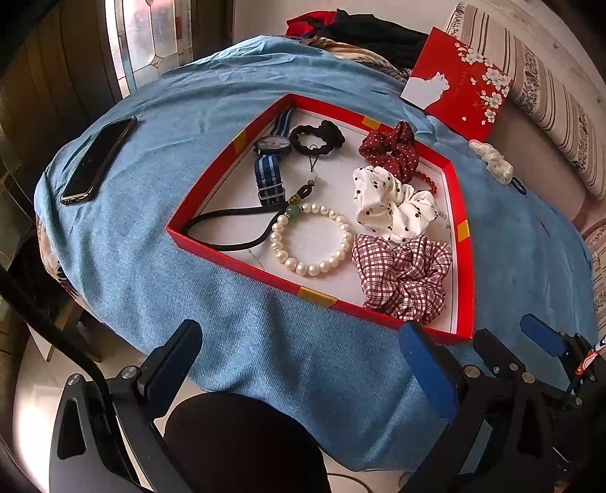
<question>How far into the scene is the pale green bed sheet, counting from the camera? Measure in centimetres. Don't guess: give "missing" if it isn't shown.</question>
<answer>missing</answer>
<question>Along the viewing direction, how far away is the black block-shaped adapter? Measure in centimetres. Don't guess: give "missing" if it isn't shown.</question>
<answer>missing</answer>
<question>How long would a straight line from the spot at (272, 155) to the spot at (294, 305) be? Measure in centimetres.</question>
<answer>12.6 cm</answer>
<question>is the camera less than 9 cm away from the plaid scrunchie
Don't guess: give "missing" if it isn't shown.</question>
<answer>no</answer>
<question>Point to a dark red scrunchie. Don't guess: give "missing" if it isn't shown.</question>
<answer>(390, 150)</answer>
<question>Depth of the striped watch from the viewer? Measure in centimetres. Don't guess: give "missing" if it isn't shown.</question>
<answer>18.4 cm</answer>
